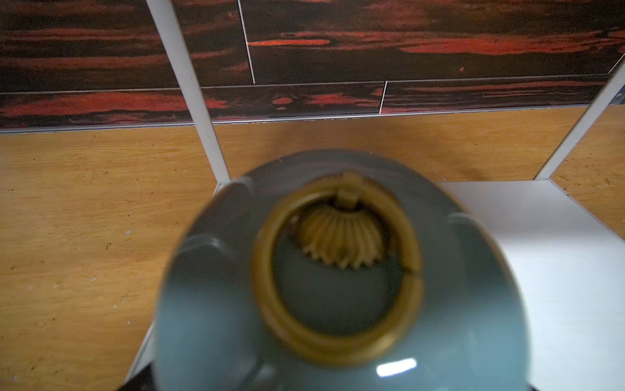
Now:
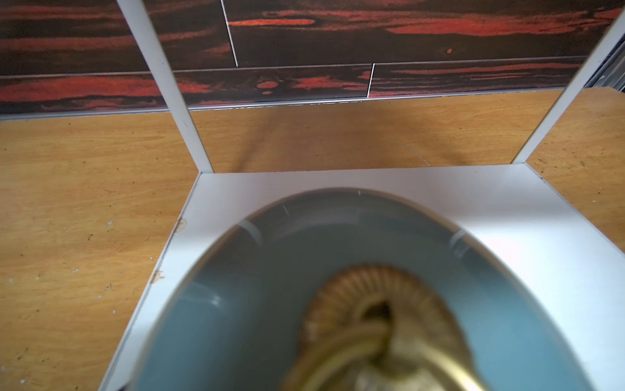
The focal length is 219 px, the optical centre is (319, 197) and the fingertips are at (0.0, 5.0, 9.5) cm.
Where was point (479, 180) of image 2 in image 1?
[500, 196]
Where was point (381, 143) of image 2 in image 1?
[395, 158]
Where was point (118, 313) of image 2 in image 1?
[132, 324]
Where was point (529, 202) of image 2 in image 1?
[556, 219]
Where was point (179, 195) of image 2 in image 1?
[196, 206]
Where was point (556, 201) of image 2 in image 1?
[586, 219]
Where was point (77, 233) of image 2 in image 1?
[96, 242]
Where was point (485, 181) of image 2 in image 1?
[506, 197]
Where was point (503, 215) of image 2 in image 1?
[530, 233]
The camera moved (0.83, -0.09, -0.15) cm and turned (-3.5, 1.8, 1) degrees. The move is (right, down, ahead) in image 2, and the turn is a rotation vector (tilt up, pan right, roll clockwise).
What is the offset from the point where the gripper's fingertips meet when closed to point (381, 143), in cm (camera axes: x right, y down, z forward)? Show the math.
Same point in image 1: (395, 158)
Lens distortion: small
With the camera's turn undone = (395, 158) rotated by (3.5, -1.8, -1) degrees = (387, 143)
Parallax in x = 387 - 381 = 6 px, too small to triangulate
Depth by eye ≈ 27.4 cm
Right of the camera ≈ 7.7 cm
Down from the camera ≈ -6.3 cm
From the fingertips = (right, down, depth) - fingertips = (7.7, -6.3, 27.4) - (0.0, 5.0, 9.5) = (7.7, -11.3, 17.9) cm
Is that point where the fingertips would close? no
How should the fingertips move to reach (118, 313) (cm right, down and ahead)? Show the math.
Same point in image 1: (132, 324)
Lens distortion: small
With the camera's turn undone = (132, 324) rotated by (3.5, -1.8, -1) degrees = (129, 313)
Parallax in x = 129 - 118 = 11 px
Pixels from centre = 129 - 319 = -190 px
Depth = (focal length × move right - pixels from centre × move ahead) / parallax = (219 × 0.83 - (-190) × (-0.15)) / 11 = (181.77 - 28.5) / 11 = 153.27 / 11 = 13.9 cm
Right of the camera ≈ -12.9 cm
Down from the camera ≈ 6.9 cm
From the fingertips = (right, down, depth) - fingertips = (-12.9, 6.9, 13.9) - (0.0, 5.0, 9.5) = (-12.9, 1.9, 4.4) cm
Is that point where the fingertips would close? no
